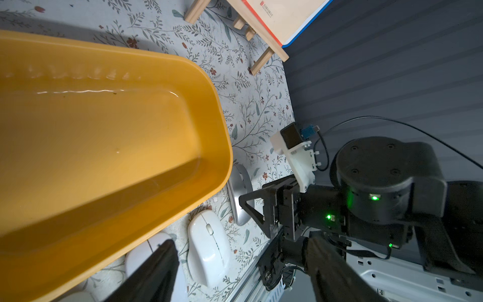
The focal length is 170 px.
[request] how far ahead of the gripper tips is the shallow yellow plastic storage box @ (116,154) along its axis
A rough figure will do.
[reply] About 108 millimetres, forward only.
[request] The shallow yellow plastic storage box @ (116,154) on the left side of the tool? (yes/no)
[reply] Yes.
